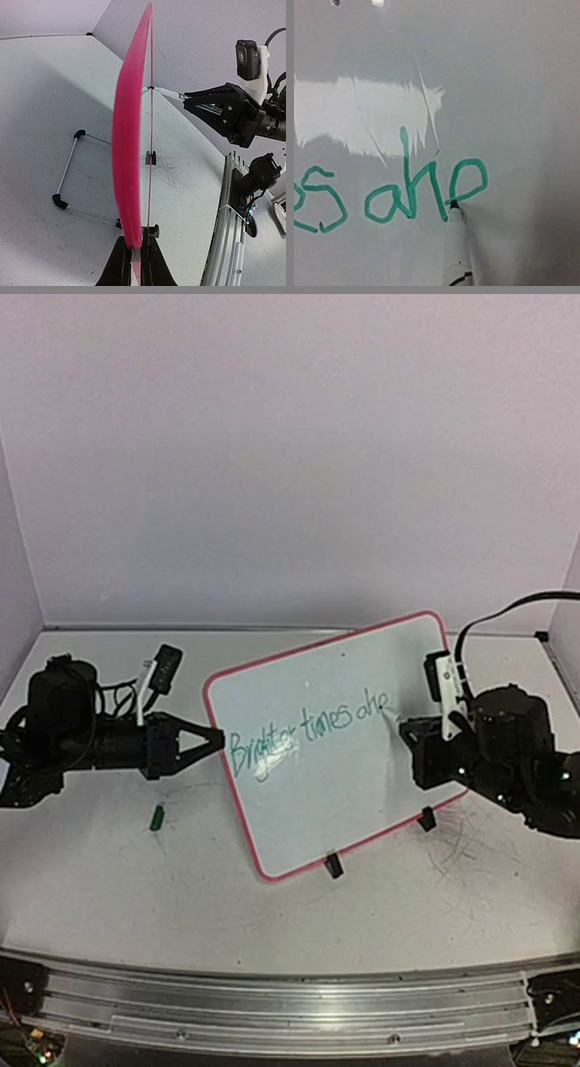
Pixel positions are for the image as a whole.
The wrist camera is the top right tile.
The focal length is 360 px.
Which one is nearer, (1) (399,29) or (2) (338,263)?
(1) (399,29)

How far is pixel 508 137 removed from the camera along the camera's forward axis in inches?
4.98

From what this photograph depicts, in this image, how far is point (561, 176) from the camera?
12.7 centimetres

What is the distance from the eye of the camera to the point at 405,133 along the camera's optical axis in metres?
0.13

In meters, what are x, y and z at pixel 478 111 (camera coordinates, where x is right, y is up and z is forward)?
(0.014, 0.011, 0.126)

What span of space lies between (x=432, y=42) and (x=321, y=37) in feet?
0.14

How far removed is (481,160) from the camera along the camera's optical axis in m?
0.13

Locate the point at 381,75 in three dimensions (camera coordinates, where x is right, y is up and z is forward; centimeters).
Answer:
(-2.0, 2.4, 12.8)

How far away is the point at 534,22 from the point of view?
0.12m

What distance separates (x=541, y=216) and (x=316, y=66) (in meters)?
0.10

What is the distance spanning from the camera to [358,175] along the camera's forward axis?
0.14 metres

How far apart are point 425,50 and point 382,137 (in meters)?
0.04

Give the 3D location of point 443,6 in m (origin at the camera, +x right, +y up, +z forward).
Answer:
(0.002, 0.048, 0.120)

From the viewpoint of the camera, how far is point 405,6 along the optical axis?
0.12m

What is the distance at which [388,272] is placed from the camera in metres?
0.14

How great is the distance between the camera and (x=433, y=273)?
142 mm

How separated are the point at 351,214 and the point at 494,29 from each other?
90 millimetres

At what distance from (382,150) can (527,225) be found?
6.2 centimetres

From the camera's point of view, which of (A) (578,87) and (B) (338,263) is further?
(B) (338,263)
